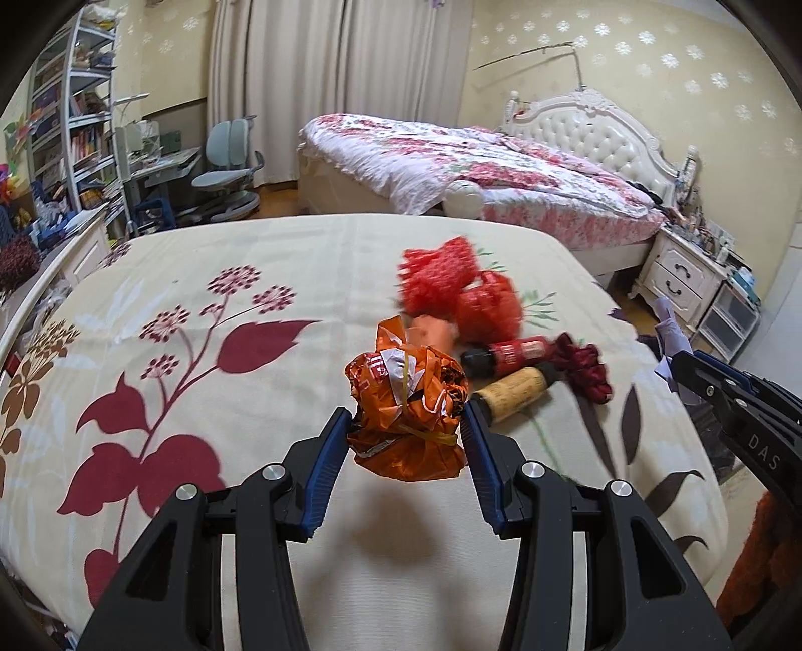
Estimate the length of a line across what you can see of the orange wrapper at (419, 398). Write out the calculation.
Real size: about 4.0 cm
Opposite edges: (356, 401), (467, 396)
Apparent size = sqrt((467 - 356)^2 + (401 - 396)^2) = 111 px
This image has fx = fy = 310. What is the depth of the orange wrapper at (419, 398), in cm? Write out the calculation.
Depth = focal length * real size / apparent size = 310 * 4.0 / 111 = 11.2 cm
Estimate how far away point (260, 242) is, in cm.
33.8
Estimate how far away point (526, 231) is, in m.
0.442
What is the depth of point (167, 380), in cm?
17.5
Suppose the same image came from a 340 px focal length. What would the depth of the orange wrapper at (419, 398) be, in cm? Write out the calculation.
Depth = focal length * real size / apparent size = 340 * 4.0 / 111 = 12.3 cm
